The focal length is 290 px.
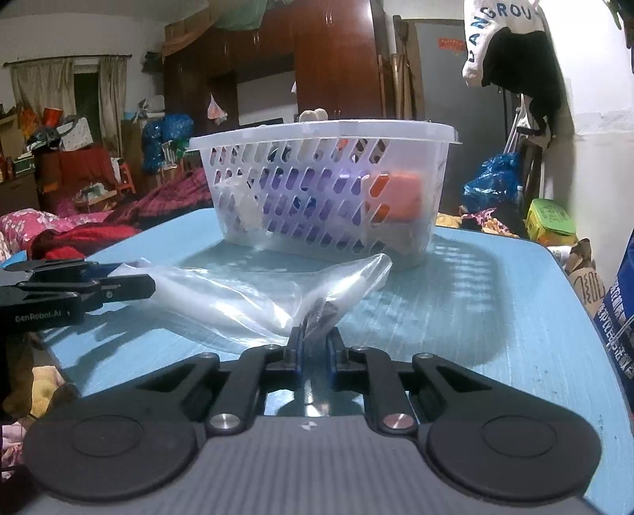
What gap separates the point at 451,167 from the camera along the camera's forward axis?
2.30 metres

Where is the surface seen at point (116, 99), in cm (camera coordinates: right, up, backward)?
(-247.7, 207.8, -266.0)

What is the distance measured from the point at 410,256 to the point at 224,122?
3.41 metres

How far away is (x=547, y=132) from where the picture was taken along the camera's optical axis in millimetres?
904

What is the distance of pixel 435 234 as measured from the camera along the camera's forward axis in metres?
0.34

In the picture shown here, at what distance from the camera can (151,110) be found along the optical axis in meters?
2.90

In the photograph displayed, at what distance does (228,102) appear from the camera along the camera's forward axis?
118.18 inches

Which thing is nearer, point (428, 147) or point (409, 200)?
point (428, 147)

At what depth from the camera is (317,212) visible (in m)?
0.27

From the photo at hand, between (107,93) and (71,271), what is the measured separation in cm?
393.5

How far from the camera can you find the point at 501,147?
205.5 centimetres

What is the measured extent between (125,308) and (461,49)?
2850 millimetres

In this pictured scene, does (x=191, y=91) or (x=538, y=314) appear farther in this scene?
(x=191, y=91)

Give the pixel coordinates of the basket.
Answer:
(328, 190)

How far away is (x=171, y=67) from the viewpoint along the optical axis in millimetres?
2714

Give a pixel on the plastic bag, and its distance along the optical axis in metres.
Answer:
(253,295), 0.183 metres

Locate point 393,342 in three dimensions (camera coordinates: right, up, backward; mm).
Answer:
(47, -47, -170)

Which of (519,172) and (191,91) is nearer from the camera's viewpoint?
(519,172)

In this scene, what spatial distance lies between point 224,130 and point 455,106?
2.46 metres
